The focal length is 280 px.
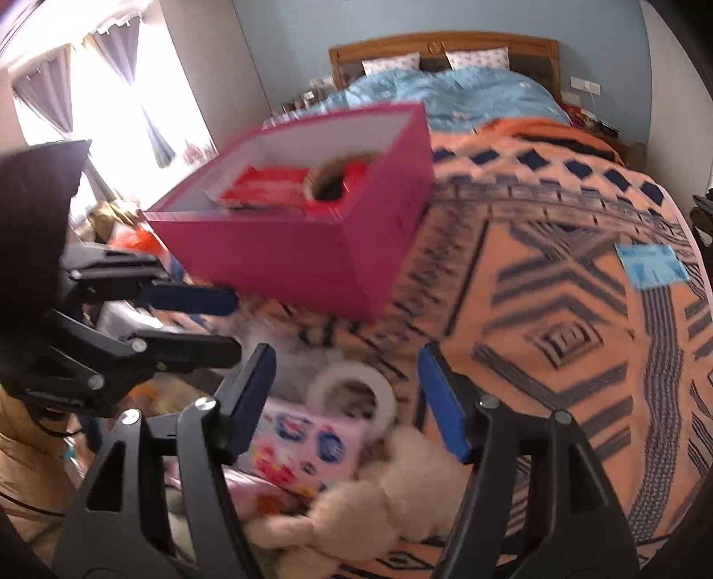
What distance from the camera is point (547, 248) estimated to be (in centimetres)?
21.3

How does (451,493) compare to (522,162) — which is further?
(522,162)

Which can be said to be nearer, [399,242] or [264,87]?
[399,242]

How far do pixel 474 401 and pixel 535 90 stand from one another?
5.406 feet

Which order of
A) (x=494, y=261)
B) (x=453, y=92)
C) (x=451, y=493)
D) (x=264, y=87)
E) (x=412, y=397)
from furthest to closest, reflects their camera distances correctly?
(x=264, y=87) → (x=453, y=92) → (x=494, y=261) → (x=412, y=397) → (x=451, y=493)

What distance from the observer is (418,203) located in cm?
27.9

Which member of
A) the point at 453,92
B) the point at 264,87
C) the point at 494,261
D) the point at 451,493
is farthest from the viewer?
the point at 264,87

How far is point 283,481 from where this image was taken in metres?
0.13

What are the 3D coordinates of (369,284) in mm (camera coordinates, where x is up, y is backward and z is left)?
(-3, -193, -17)

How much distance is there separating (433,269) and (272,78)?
2982mm

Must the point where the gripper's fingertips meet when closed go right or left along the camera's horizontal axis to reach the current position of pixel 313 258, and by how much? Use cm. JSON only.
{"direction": "left", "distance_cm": 2.2}

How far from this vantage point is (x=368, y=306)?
0.20 m

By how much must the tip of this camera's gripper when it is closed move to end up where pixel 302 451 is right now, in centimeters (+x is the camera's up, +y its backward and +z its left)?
(-6.2, -0.6, 2.6)

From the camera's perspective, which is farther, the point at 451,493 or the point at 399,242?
the point at 399,242

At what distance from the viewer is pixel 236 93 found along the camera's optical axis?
2120 mm

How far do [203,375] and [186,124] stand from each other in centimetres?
277.0

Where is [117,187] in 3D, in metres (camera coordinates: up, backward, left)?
(0.807, -1.669, 1.981)

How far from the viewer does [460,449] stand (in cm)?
6.3

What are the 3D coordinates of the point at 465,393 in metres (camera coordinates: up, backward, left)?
(-0.037, -0.078, -0.039)

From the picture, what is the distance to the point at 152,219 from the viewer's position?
0.27 m

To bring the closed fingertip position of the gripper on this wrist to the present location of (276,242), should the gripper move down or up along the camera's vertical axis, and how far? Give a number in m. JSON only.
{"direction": "up", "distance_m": 0.062}

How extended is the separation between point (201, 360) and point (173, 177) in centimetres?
265.1

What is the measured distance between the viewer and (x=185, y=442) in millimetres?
57

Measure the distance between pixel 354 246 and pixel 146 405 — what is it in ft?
0.74

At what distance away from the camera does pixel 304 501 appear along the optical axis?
0.13m

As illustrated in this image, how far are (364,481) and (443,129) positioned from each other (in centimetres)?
97.4

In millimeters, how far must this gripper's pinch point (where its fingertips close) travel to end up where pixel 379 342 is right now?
77
